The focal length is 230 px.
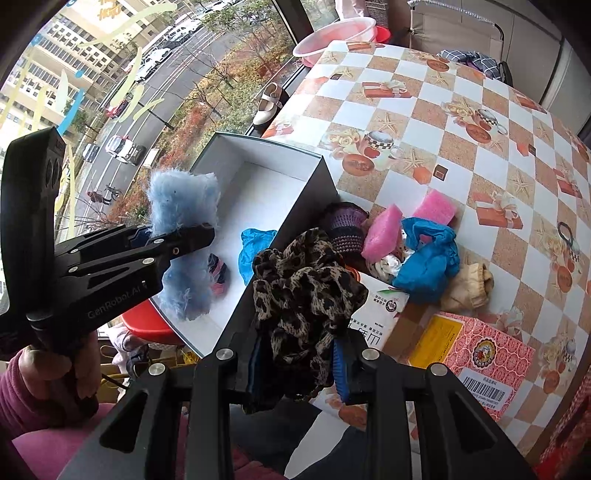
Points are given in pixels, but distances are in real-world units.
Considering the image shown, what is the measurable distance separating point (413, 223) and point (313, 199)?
121 millimetres

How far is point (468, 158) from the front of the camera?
269 millimetres

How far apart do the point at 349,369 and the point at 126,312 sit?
67.4cm

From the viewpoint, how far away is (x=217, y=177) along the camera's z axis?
0.37m

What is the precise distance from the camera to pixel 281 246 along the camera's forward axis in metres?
0.26

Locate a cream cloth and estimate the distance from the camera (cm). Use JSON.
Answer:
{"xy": [469, 288], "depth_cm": 20.4}

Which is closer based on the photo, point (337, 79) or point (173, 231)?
point (173, 231)

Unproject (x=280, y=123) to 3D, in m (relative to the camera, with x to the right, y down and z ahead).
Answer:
(-0.035, -0.255, 0.402)

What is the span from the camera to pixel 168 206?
13.4 cm

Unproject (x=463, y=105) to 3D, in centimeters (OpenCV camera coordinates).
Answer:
(31.7, -28.0, 27.9)

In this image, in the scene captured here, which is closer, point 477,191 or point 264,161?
point 477,191

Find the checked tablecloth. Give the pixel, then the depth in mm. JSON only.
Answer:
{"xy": [462, 155], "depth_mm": 273}

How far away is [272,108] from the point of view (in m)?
0.84

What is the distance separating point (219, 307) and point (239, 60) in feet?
11.79

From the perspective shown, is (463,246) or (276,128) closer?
(463,246)

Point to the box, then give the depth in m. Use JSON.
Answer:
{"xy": [266, 174], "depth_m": 0.381}

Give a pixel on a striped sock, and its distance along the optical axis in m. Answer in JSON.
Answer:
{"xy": [218, 270], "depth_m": 0.346}

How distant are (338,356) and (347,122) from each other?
0.39m

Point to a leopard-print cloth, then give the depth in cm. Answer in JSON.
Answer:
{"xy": [307, 281], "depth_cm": 9.7}

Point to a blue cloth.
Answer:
[255,247]

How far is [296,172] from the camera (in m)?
0.34

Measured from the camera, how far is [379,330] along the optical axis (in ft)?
0.71

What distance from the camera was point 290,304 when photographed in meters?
0.10
